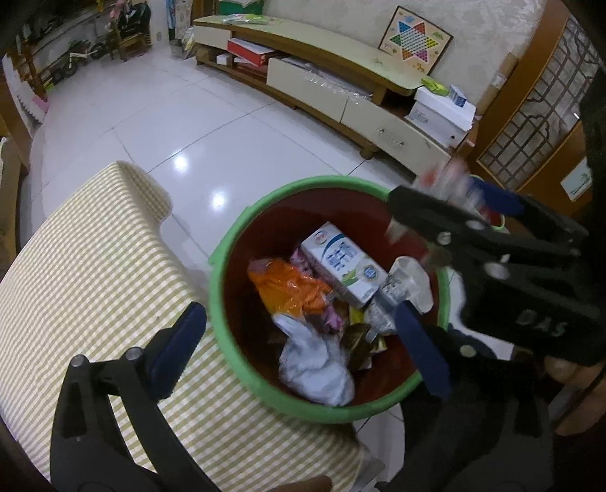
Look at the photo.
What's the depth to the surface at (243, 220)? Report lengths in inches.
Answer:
8.6
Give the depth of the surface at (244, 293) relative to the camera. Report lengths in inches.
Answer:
9.5
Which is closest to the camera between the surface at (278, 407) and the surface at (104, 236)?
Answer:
surface at (278, 407)
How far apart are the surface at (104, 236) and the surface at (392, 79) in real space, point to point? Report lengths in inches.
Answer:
36.6
